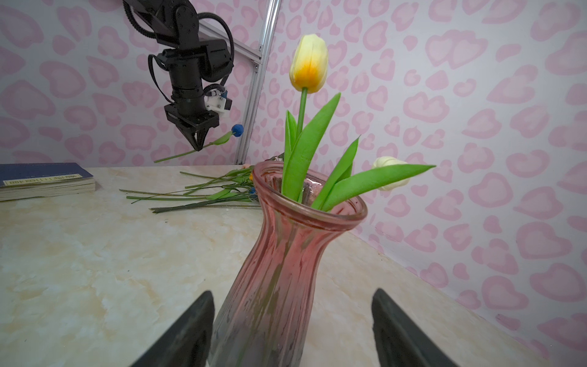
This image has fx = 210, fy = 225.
the yellow tulip at pixel x=308, y=69 maximum length: 4 centimetres
the yellow tulip at pixel x=308, y=69 width (real): 3 centimetres
the vase distance to camera: 18 centimetres
spatial distance the vase at pixel x=261, y=320 to the yellow tulip at pixel x=308, y=69: 20 centimetres
